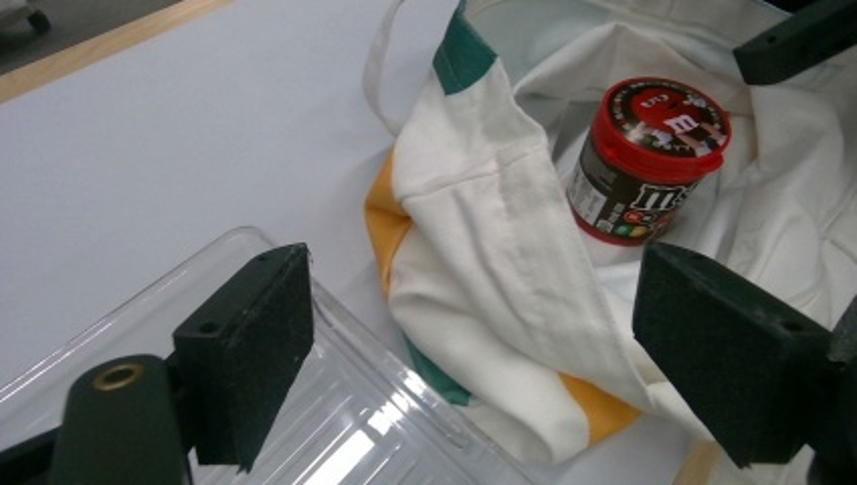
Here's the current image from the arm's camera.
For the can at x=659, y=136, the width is 5.6cm.
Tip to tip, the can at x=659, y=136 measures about 9.3cm.
